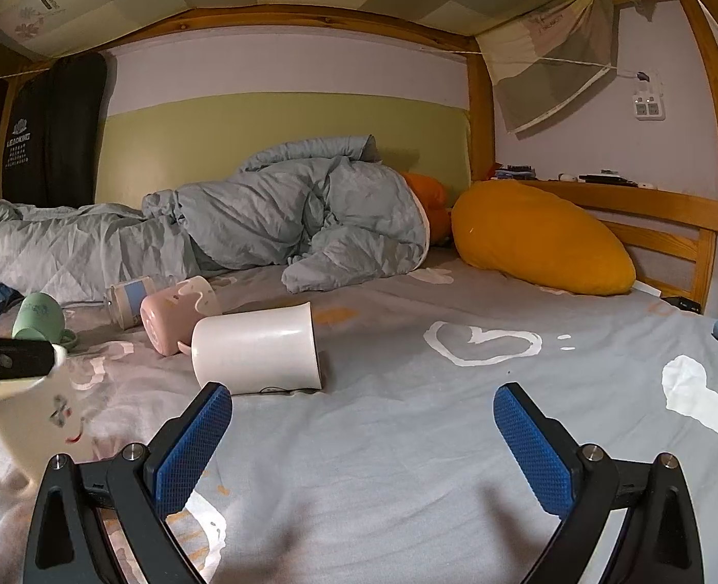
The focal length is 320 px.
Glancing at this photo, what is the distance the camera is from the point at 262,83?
87.0cm

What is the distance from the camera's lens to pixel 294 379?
25.7 cm

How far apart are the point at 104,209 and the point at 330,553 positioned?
83.9 cm

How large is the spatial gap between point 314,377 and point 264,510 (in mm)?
125

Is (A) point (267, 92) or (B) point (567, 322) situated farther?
(A) point (267, 92)

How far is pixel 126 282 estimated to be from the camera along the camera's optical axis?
42.0cm

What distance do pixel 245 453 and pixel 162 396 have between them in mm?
124

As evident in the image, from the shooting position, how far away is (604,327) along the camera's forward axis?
1.107 feet

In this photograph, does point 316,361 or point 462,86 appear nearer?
point 316,361

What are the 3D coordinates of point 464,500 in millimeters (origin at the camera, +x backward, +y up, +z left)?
(-146, -120, -60)

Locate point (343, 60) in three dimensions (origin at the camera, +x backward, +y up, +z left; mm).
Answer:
(-923, 840, 61)

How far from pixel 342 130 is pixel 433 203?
0.427m

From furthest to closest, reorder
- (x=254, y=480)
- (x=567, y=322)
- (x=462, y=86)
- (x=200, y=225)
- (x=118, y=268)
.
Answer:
(x=462, y=86)
(x=200, y=225)
(x=118, y=268)
(x=567, y=322)
(x=254, y=480)

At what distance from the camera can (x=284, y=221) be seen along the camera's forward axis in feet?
2.413

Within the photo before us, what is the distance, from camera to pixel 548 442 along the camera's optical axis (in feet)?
0.221

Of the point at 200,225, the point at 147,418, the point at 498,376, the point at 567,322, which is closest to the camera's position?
the point at 147,418

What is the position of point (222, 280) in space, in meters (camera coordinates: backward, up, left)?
(-0.633, 0.024, 0.293)

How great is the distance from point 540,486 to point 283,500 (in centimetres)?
15.0

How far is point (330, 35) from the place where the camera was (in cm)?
87.1

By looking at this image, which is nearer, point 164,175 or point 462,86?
point 164,175

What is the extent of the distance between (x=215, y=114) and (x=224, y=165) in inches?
7.32

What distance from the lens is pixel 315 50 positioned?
0.879 meters

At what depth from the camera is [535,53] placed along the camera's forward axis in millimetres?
699
